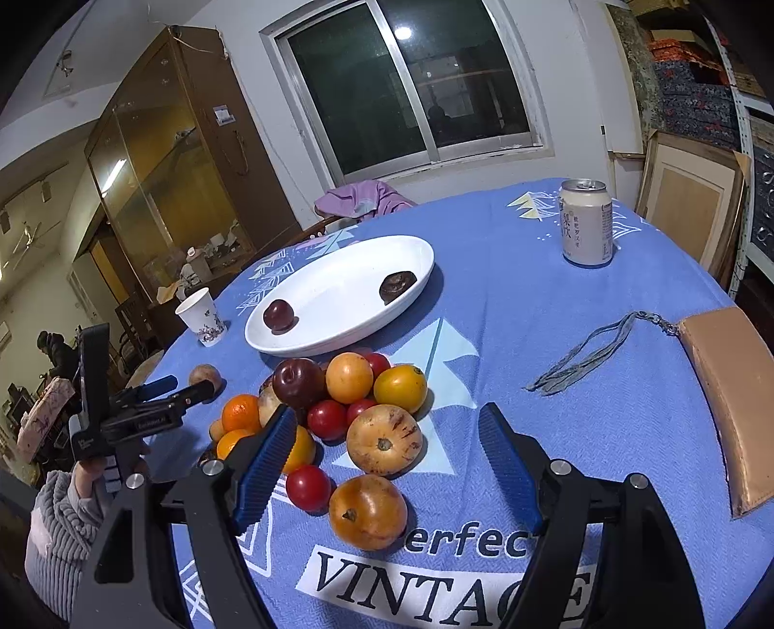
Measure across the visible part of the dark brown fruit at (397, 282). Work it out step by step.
Physical size ≈ 4.3 cm
Edges: (379, 296), (411, 272)
Size in the image = √((411 − 379)² + (296 − 272)²) = 40 px
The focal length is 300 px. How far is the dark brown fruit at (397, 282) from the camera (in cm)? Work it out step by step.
Depth = focal length × physical size ÷ size in the image = 300 × 4.3 ÷ 40 = 32.2 cm
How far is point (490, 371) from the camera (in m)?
0.22
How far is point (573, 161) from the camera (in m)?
1.03
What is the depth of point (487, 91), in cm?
103.6
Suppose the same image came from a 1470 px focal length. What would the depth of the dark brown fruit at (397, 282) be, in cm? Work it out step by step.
Depth = focal length × physical size ÷ size in the image = 1470 × 4.3 ÷ 40 = 158.0 cm
